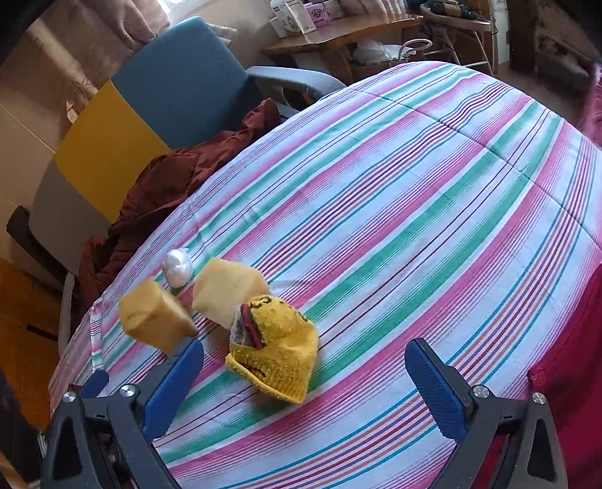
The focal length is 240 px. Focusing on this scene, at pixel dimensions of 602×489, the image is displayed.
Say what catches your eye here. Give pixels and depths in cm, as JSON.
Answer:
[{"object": "mustard knitted hat", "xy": [275, 346], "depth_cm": 14.9}, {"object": "pearly white ball", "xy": [178, 267], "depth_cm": 24.3}, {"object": "cotton bedspread", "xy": [403, 196], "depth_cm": 21.2}]

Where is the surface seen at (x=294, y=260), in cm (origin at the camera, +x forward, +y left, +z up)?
(22.5, 0.6, -1.5)

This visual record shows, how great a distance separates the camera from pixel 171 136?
0.702 metres

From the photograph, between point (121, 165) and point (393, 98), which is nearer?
point (393, 98)

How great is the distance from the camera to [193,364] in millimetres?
94

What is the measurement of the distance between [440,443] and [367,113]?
0.374m

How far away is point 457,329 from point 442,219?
0.310 ft

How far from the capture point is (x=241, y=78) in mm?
688

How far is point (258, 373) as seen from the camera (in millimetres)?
147

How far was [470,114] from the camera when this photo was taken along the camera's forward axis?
228 mm

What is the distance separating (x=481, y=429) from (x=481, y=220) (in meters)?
0.184

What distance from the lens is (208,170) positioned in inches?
15.66

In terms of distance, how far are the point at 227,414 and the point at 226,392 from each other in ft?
0.072

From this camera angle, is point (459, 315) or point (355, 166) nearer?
point (459, 315)

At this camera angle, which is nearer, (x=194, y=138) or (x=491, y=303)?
(x=491, y=303)

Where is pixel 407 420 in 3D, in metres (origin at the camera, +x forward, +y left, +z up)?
(0.120, -0.073, -0.117)

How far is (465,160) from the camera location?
0.664 ft

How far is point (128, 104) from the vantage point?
1.865 feet
